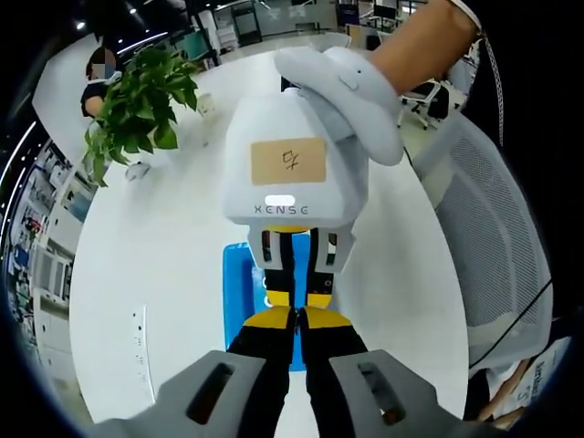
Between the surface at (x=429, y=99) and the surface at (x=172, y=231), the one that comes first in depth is the surface at (x=172, y=231).
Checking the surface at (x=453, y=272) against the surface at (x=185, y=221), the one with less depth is the surface at (x=453, y=272).
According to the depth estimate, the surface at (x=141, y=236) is 13.7 in from the camera.
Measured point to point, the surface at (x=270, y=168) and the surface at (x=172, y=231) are 14.8 in apart.
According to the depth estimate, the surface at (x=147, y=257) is 12.6 in from the camera.
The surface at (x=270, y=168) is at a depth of 2.5 in.
